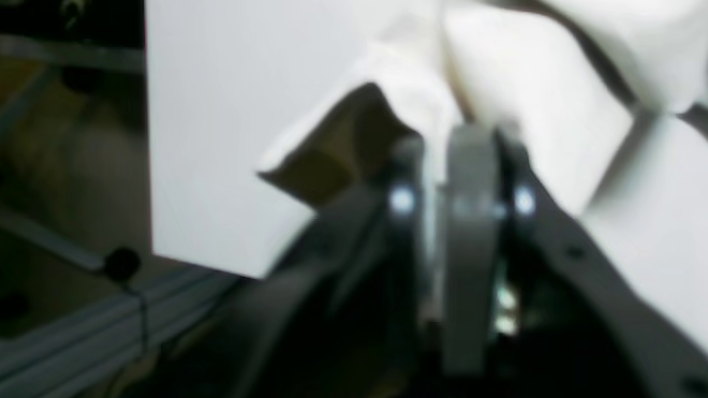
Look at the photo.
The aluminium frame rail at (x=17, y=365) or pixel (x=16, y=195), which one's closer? the aluminium frame rail at (x=17, y=365)
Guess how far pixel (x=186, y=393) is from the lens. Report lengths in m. about 0.064 meters
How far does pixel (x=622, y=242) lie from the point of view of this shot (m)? about 0.187 meters
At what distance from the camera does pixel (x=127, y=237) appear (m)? about 1.310 meters
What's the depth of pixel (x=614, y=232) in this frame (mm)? about 188 millimeters
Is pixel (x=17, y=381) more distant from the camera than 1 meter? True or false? false
